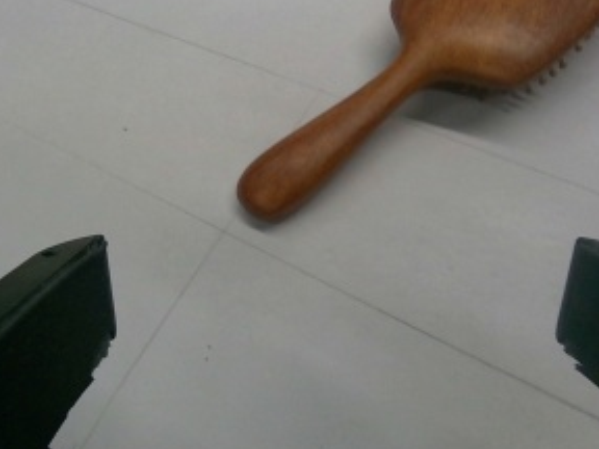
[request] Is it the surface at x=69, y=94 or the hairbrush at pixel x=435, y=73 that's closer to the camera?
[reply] I'd say the hairbrush at pixel x=435, y=73.
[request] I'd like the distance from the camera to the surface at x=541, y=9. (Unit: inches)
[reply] The depth is 7.7 in.
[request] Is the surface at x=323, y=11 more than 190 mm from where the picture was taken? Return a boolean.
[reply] True
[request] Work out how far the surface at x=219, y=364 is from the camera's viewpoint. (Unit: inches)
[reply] Roughly 7.1 in.
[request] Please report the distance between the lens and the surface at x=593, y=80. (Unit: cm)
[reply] 23.0 cm, roughly.
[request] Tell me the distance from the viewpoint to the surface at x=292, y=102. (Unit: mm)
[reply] Roughly 237 mm.
